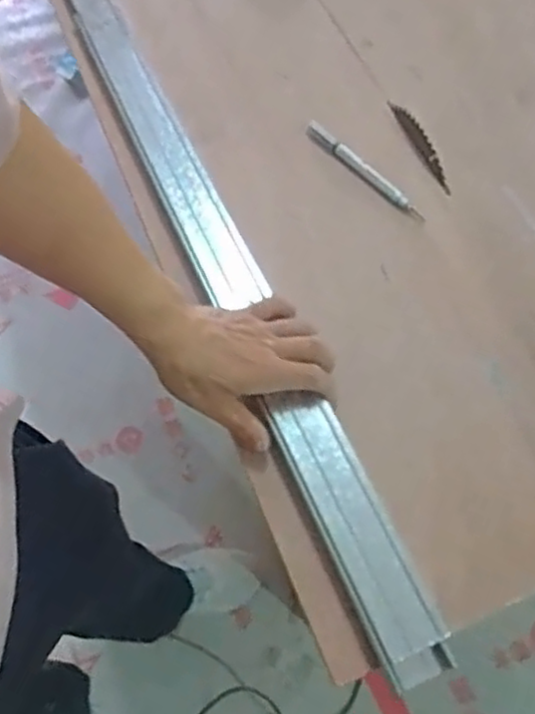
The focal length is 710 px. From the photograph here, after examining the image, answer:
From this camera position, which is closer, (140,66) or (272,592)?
(140,66)

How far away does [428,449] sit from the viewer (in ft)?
1.97

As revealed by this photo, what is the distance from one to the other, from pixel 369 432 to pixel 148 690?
807mm

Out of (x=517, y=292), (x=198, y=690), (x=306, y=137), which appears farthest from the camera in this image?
(x=198, y=690)

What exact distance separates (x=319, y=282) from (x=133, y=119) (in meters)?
0.27

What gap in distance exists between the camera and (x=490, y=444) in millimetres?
596

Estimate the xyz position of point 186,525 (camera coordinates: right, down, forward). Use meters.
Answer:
(-0.144, 0.294, 1.278)

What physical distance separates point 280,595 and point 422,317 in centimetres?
72.9

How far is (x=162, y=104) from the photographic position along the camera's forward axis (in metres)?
0.73

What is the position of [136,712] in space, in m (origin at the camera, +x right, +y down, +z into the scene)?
(-0.211, 0.566, 1.181)

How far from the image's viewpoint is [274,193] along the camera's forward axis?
693 millimetres

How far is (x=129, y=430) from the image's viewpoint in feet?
4.49

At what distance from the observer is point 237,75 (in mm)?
765

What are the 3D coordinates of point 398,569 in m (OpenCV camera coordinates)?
(0.095, 0.154, 0.538)

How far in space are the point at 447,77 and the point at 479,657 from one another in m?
0.94

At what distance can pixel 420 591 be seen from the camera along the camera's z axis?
531mm

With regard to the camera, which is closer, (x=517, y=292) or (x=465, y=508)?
(x=465, y=508)

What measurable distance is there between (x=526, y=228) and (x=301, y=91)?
0.28 metres

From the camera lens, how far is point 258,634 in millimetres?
1226

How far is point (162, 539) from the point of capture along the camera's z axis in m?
1.25

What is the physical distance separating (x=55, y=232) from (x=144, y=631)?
78.7 centimetres

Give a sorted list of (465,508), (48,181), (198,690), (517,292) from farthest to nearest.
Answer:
(198,690), (517,292), (465,508), (48,181)
